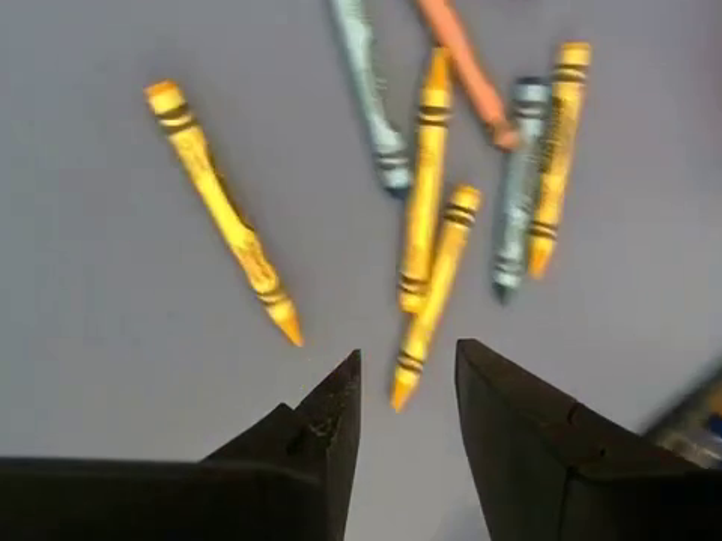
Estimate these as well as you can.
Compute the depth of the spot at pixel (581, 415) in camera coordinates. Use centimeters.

7.0 cm

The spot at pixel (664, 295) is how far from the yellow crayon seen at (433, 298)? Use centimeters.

15.1 cm

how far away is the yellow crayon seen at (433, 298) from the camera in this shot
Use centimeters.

18.7 cm

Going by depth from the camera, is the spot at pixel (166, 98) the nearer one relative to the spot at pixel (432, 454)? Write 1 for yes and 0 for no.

1

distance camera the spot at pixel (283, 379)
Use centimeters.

17.9 cm

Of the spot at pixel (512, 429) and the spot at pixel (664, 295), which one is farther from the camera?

The spot at pixel (664, 295)

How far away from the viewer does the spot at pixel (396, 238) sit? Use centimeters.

18.0 cm

